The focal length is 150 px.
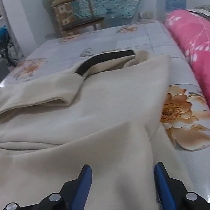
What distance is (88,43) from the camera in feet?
1.708

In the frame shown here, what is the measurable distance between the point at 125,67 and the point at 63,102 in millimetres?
128

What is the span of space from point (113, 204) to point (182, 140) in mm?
96

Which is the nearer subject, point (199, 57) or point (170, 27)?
point (199, 57)

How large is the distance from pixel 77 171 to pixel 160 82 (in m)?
0.162

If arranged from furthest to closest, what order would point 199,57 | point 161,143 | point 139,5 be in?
point 139,5 > point 199,57 > point 161,143

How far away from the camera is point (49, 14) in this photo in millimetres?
1801

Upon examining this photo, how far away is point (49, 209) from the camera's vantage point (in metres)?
0.060

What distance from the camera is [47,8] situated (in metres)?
1.738

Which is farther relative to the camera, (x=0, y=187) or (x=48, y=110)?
(x=48, y=110)

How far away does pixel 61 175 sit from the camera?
0.147 m

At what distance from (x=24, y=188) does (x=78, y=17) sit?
2.205 metres

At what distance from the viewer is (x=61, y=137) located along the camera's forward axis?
17.0 centimetres

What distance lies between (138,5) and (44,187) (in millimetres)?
2108

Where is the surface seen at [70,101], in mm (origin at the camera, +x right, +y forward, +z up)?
(-52, 233, 6)

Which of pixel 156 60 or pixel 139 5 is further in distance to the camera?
pixel 139 5

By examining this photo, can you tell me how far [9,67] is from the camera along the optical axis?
1923 millimetres

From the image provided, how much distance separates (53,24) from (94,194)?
2309 millimetres

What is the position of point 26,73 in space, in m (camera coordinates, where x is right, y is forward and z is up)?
(-0.257, 0.457, 0.112)

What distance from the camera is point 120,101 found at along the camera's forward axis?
20.2 centimetres

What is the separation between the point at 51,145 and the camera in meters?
0.167

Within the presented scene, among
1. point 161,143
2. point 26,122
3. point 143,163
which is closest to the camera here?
point 143,163

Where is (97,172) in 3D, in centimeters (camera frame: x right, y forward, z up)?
(-0.8, 13.6, -6.3)
